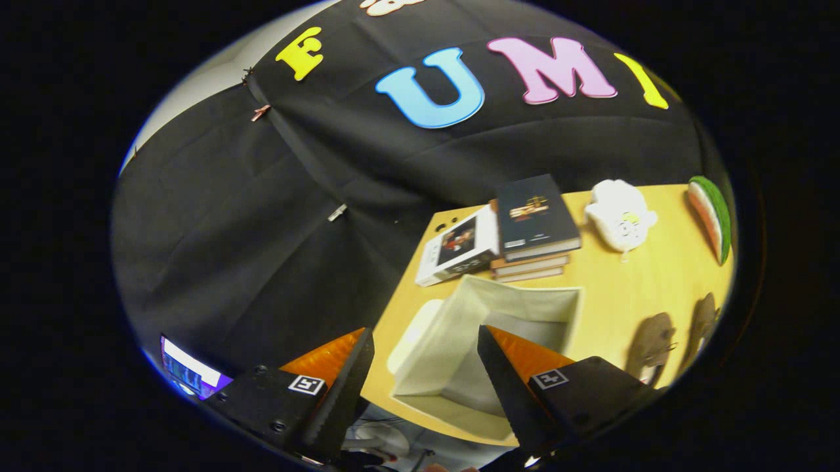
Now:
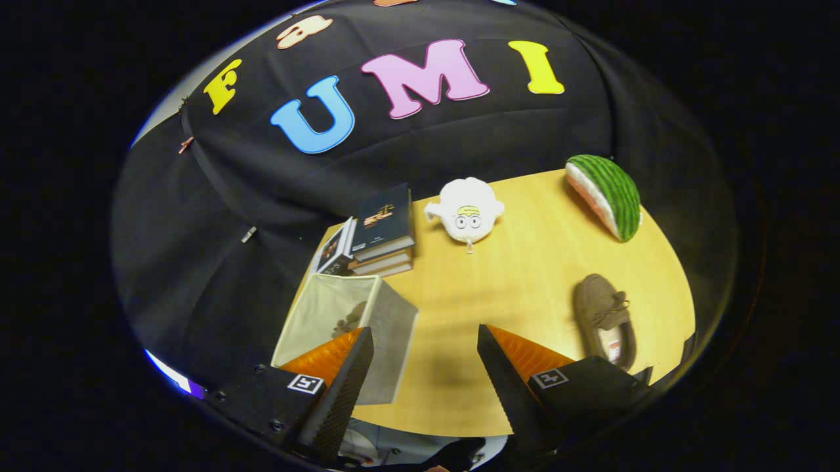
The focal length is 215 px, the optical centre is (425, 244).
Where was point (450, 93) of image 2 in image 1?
[584, 88]
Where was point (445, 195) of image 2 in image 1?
[599, 196]
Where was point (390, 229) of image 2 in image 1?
[554, 226]
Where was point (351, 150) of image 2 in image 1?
[476, 130]
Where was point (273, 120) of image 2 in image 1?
[379, 88]
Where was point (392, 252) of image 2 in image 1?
[553, 254]
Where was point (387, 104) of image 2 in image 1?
[521, 86]
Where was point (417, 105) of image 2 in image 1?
[553, 93]
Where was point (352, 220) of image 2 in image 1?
[488, 209]
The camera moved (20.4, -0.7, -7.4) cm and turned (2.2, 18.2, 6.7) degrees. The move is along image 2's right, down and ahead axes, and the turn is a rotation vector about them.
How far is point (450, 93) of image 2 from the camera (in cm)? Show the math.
Same point in image 1: (584, 88)
Lens distortion: too large to triangulate
Depth by eye ~ 53.6 cm
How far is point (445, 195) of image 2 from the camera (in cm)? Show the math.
Same point in image 1: (599, 196)
Lens distortion: too large to triangulate
Depth by eye ~ 54.7 cm
